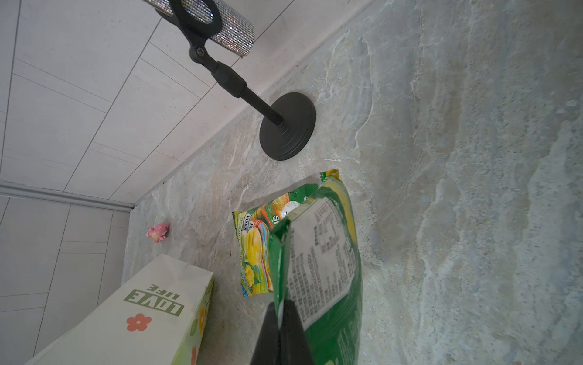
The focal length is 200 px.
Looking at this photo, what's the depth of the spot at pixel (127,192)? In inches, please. Looks like 29.1 in.
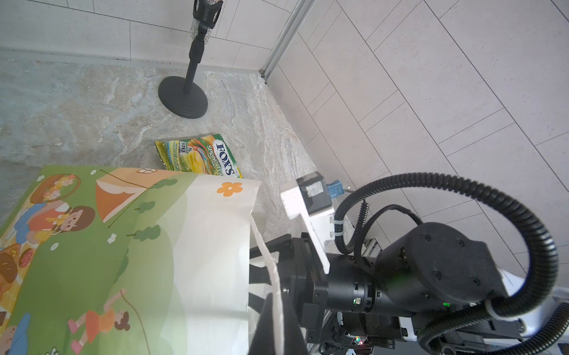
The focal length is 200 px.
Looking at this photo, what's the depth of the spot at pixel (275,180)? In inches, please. Looks like 21.7 in.
